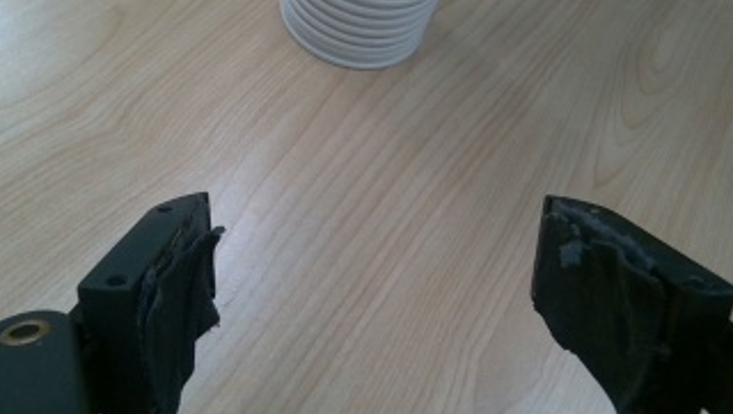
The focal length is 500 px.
Is the separation between the spot at pixel [49, 158] and the camera under 4 in?

No.

Find the distance between the spot at pixel [56, 248] and the camera. Use inches.

6.5 in.

the spot at pixel [385, 172] vs the spot at pixel [697, 170], which is further away

The spot at pixel [697, 170].

